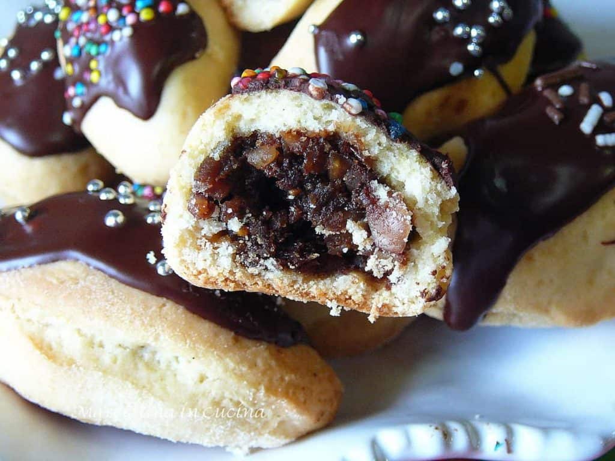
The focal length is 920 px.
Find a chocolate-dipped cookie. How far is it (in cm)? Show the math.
Pixel: (310, 198)
Endpoints: (180, 158), (448, 239)
Span in pixels = sqrt((448 - 180)^2 + (239 - 158)^2) = 280 px
Real span: about 3.4 cm
Depth = focal length * real span / span in pixels = 920 * 3.4 / 280 = 11.2 cm
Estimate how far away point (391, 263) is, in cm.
11.2
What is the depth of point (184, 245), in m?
0.113
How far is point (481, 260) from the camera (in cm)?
13.0
